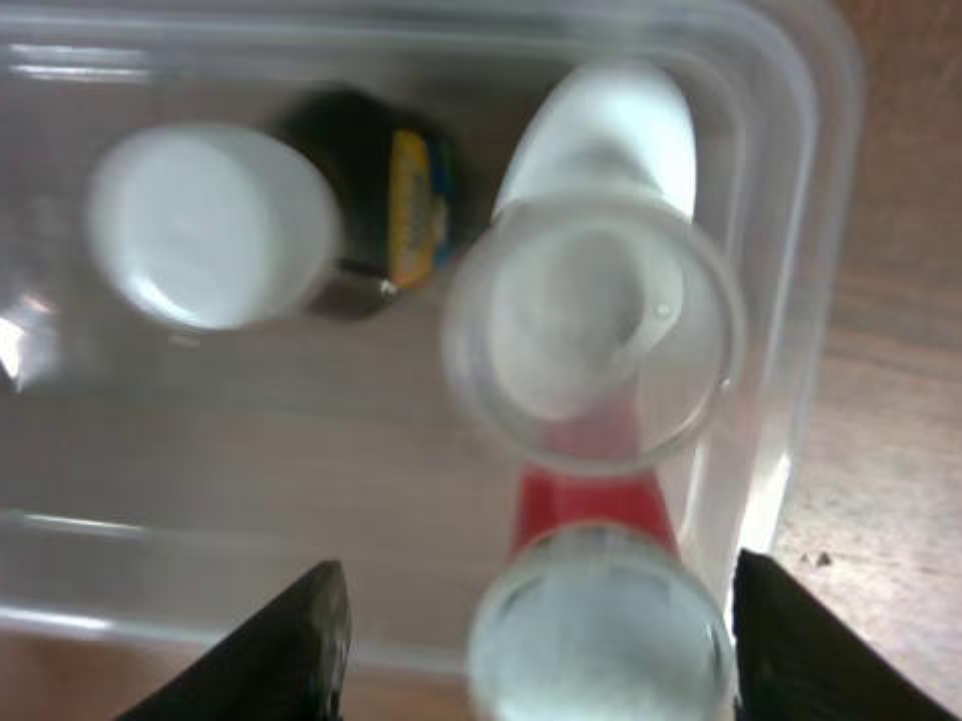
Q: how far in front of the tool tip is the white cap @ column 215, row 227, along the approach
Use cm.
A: 2.1
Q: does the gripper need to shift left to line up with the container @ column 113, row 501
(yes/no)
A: yes
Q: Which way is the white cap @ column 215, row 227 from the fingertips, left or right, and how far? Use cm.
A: 4.3 to the left
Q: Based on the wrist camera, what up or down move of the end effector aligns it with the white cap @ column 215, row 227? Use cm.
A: 4.9 up
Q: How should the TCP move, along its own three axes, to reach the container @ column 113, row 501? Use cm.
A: 16.1 to the left, 8.7 down, 13.7 forward
